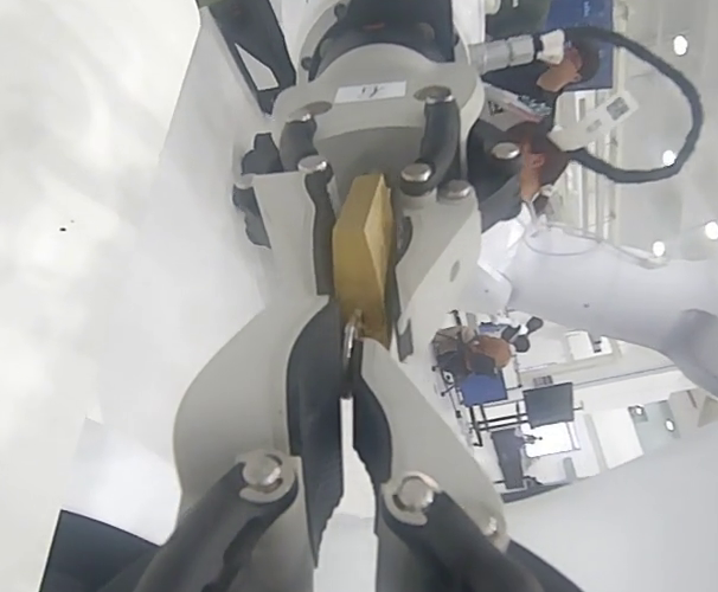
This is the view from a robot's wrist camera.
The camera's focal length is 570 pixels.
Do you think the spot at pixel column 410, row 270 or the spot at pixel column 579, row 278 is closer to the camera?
The spot at pixel column 410, row 270 sits closer.
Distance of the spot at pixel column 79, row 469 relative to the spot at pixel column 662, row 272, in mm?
That's roughly 649 mm.
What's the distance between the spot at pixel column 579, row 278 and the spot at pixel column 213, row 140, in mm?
Straight line: 1824 mm.
